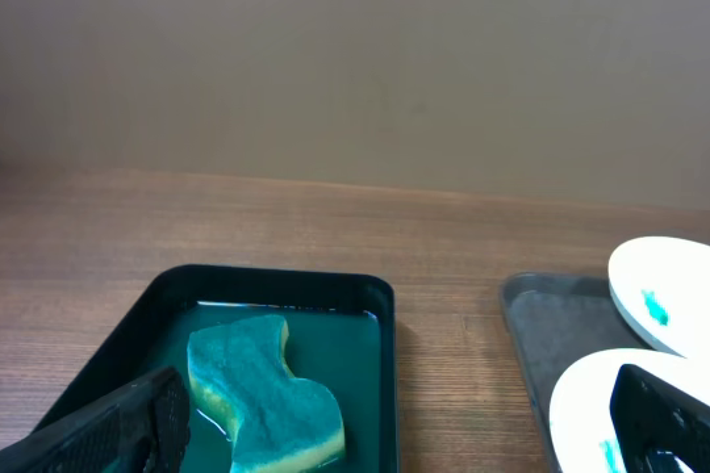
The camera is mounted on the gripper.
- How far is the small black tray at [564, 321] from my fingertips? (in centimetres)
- I'd put it at 32.8 centimetres.
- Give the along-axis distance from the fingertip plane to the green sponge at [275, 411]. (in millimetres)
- Roughly 105 millimetres.
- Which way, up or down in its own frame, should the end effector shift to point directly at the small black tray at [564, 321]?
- Move down.
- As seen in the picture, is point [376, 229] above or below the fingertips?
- In the picture, point [376, 229] is above the fingertips.
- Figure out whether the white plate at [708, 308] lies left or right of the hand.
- I'm going with right.
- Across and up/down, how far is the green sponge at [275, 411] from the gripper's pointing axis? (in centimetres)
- It's 7.2 centimetres to the left and 12.6 centimetres down in the gripper's frame.
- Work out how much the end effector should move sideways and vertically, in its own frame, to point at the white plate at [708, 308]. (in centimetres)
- The alignment correction needed for the white plate at [708, 308] in the end effector's frame is 29.9 centimetres to the right and 17.1 centimetres down.
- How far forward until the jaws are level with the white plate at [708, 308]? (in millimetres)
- About 270 millimetres along the axis.
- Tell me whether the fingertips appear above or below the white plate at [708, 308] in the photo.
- In the photo, the fingertips are below the white plate at [708, 308].
